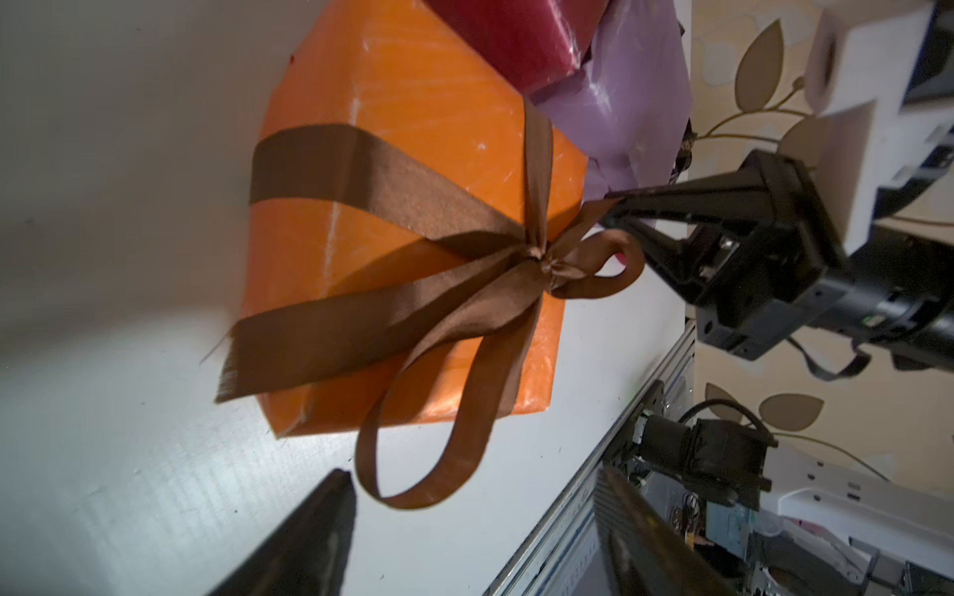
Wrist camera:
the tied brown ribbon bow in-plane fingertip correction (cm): left 5; up 4
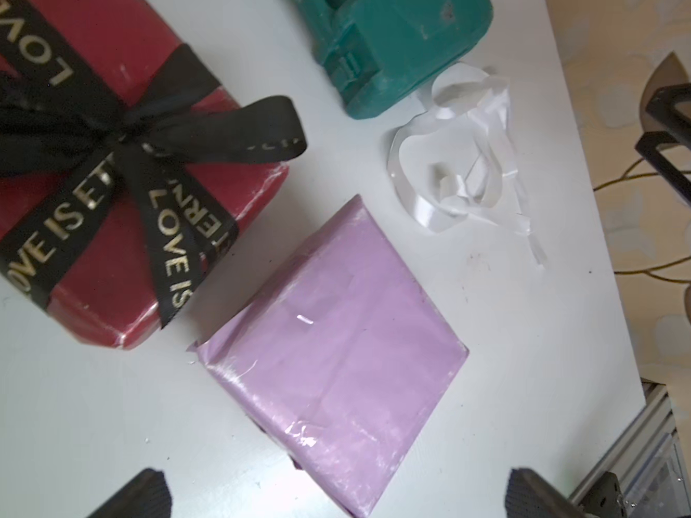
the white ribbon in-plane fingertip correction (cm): right 10; up 0
